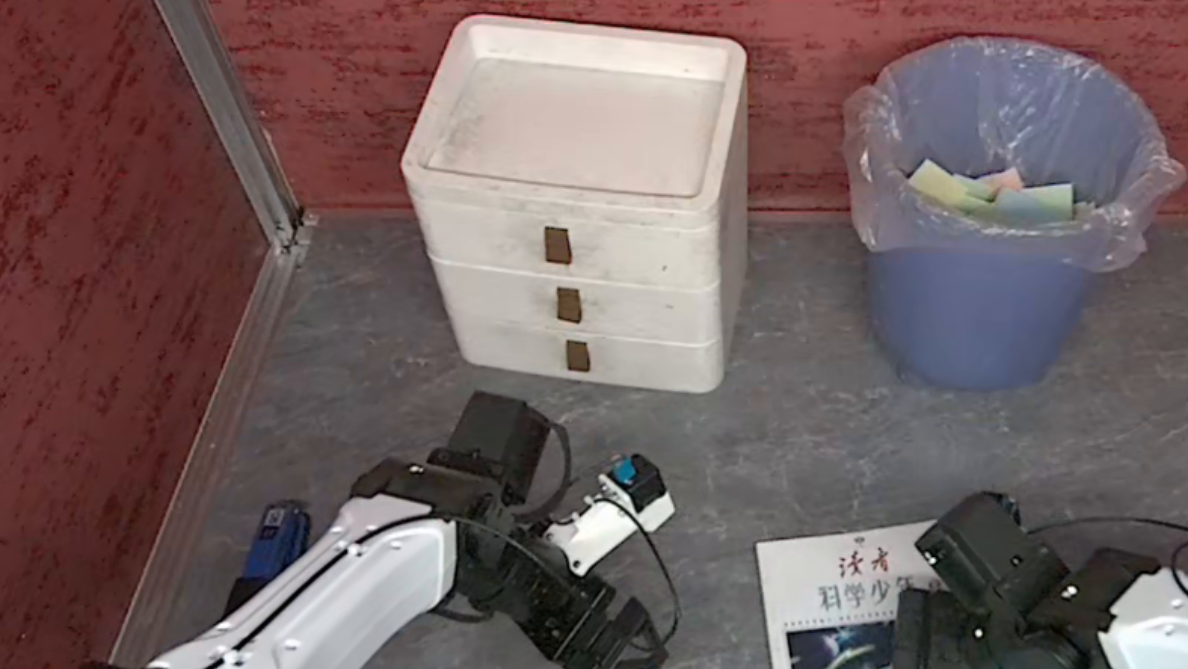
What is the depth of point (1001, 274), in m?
0.924
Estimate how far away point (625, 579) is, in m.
0.957
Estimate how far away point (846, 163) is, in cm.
93.5
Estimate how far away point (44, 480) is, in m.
0.862
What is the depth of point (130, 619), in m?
0.977
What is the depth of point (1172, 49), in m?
1.095
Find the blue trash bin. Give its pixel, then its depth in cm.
(977, 305), 98.3 cm
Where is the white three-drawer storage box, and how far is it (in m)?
(578, 188), 0.916 m
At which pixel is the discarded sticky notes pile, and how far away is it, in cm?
(998, 192), 106.6 cm
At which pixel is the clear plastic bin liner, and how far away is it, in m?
(975, 144), 1.063 m
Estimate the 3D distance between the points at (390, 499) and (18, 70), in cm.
50.2
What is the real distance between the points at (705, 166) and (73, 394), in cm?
55.5
